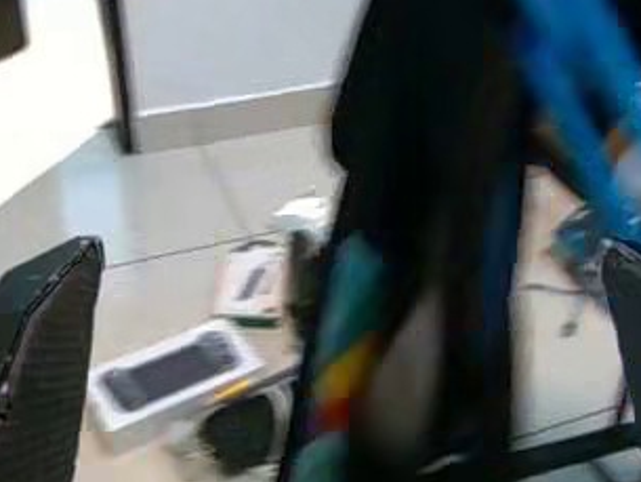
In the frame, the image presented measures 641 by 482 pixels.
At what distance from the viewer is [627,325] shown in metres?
0.109

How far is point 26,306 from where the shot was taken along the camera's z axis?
9.1cm

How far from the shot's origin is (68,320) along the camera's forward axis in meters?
0.097

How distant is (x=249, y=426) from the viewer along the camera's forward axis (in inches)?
40.99

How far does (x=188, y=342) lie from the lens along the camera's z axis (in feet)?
3.791
